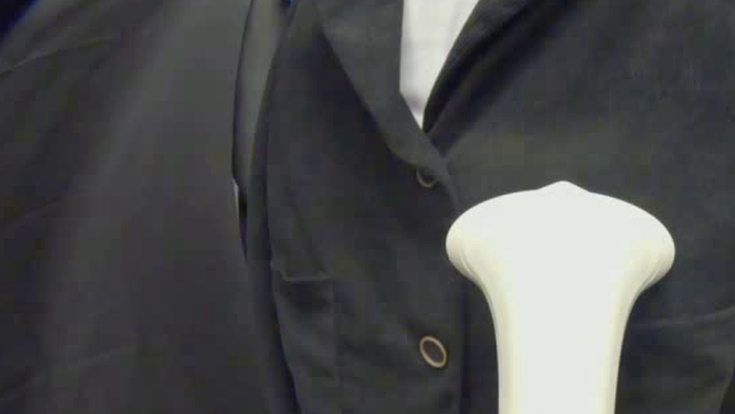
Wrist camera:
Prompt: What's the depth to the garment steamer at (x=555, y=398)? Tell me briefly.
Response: Maybe 9.9 cm.

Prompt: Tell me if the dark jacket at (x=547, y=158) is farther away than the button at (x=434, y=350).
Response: No.

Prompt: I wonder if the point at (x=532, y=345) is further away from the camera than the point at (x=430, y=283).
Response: No.

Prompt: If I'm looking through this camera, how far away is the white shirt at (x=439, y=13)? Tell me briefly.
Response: Roughly 26.8 cm.

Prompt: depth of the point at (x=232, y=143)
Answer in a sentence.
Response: It's about 95.8 cm away.

